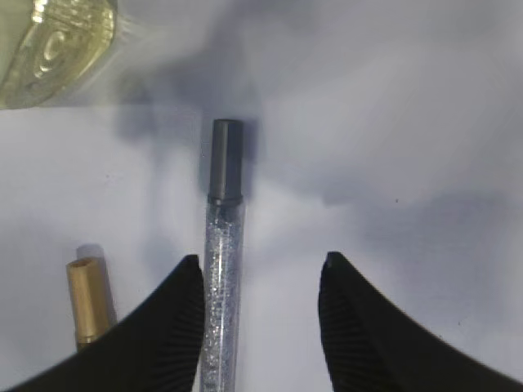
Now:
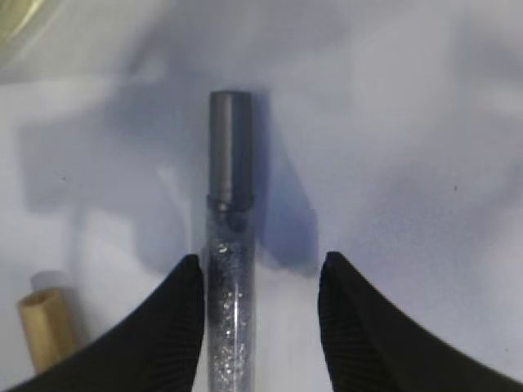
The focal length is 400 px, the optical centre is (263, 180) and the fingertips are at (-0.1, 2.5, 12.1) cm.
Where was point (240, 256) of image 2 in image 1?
[230, 240]
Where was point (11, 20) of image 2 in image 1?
[78, 67]
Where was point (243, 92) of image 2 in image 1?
[238, 121]
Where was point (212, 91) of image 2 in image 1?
[214, 119]
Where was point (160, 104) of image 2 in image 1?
[176, 125]
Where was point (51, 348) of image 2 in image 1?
[87, 300]
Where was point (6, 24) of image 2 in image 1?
[74, 70]
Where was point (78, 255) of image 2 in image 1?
[112, 233]
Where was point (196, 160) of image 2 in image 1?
[201, 166]
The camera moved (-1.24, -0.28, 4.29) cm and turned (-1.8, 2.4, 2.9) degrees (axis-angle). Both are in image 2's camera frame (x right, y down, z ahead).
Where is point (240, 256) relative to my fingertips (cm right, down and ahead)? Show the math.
Same point in image 1: (230, 240)
Lens distortion: small
With the camera's turn undone = (230, 240) rotated by (1.8, -2.4, -2.9) degrees = (216, 229)
Disparity in y = 229 - 256 = -27 px
Pixels from centre = 229 - 180 = 49 px
Depth = (focal length * move down - pixels from centre * move ahead) / disparity = (400 * (-0.28) - 49 * 4.29) / (-27) = (-112 - 210.21) / (-27) = -322.21 / (-27) = 11.9 cm
Right of the camera = (x - centre x) * depth / focal length = (240 - 263) * 11.9 / 400 = -0.7 cm
Down from the camera = (y - centre y) * depth / focal length = (256 - 180) * 11.9 / 400 = 2.3 cm
Offset = (right, down, depth) - fingertips = (-0.7, 2.3, 11.9) - (-0.1, 2.5, 12.1) = (-0.6, -0.2, -0.2) cm
Between the fingers? yes
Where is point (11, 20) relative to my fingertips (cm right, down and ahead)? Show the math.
Same point in image 1: (78, 67)
Lens distortion: small
With the camera's turn undone = (78, 67) rotated by (1.8, -2.4, -2.9) degrees = (49, 61)
Disparity in y = 61 - 20 = 41 px
Pixels from centre = 61 - 180 = -119 px
Depth = (focal length * move down - pixels from centre * move ahead) / disparity = (400 * (-0.28) - (-119) * 4.29) / 41 = (-112 - (-510.51)) / 41 = 398.51 / 41 = 9.7 cm
Right of the camera = (x - centre x) * depth / focal length = (11 - 263) * 9.7 / 400 = -6.1 cm
Down from the camera = (y - centre y) * depth / focal length = (20 - 180) * 9.7 / 400 = -3.9 cm
Offset = (right, down, depth) - fingertips = (-6.1, -3.9, 9.7) - (-0.1, 2.5, 12.1) = (-6.0, -6.4, -2.4) cm
Between the fingers? no
